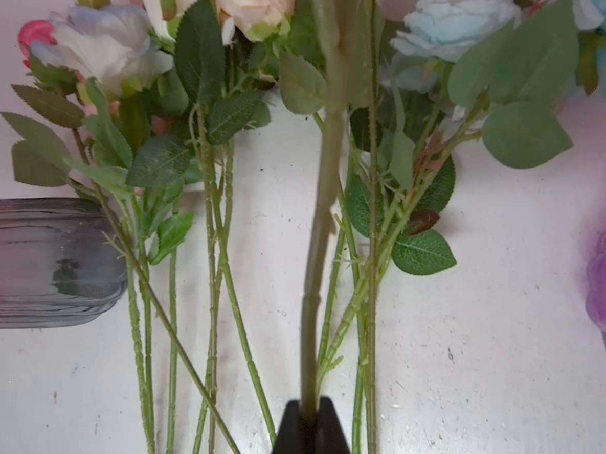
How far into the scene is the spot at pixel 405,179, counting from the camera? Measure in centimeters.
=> Depth: 20.3 centimeters.
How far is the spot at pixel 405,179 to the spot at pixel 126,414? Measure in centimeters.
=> Looks like 30.0 centimeters.
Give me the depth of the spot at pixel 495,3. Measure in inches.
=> 6.7 inches from the camera.
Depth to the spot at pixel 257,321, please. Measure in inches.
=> Looks like 10.7 inches.
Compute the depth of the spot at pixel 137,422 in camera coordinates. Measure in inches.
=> 11.8 inches.
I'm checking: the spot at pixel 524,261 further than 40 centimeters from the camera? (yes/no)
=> No.
